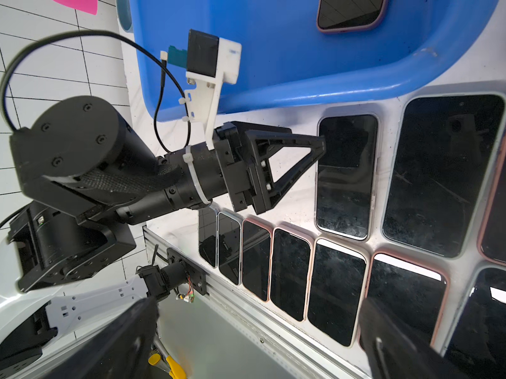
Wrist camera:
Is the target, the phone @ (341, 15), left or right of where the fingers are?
right
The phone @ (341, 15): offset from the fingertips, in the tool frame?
right: 9.0 centimetres / up: 14.6 centimetres / forward: 23.4 centimetres
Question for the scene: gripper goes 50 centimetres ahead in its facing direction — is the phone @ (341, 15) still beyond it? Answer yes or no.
no
